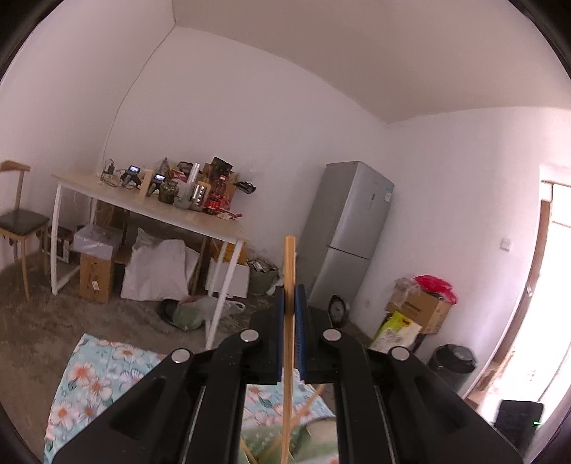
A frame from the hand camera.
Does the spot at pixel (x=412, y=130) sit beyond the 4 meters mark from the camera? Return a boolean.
false
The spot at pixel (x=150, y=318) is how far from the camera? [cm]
108.6 centimeters
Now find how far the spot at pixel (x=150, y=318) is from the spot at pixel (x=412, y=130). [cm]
310.6 centimeters
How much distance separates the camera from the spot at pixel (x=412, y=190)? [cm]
194.9 centimeters
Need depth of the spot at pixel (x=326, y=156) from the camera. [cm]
229.1 centimeters
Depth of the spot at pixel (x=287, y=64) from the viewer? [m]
1.897 meters
